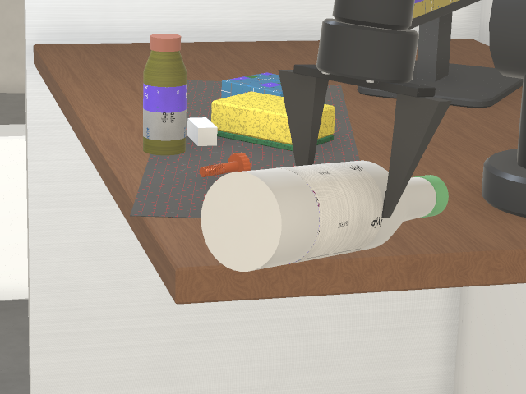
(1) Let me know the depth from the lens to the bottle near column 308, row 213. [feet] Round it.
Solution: Roughly 3 ft
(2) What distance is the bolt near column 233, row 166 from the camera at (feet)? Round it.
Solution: Roughly 4 ft
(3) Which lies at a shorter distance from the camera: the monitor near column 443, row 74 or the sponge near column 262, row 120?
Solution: The sponge
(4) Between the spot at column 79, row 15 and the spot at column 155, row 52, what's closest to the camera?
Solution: The spot at column 155, row 52
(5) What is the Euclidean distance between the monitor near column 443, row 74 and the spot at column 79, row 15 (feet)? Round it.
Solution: Roughly 2 ft
